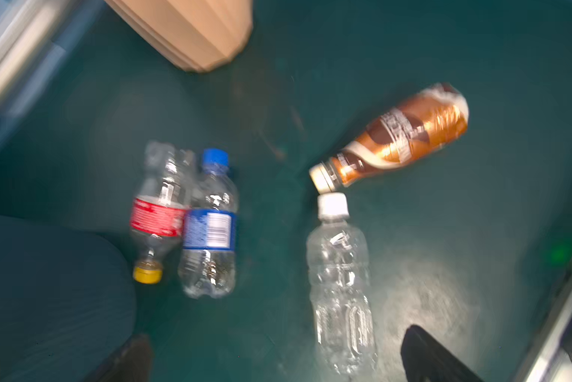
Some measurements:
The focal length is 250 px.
1. What would you say the width of the blue-capped bottle is?
approximately 0.06 m
2. Estimate the camera's range to the blue-capped bottle.
approximately 0.26 m
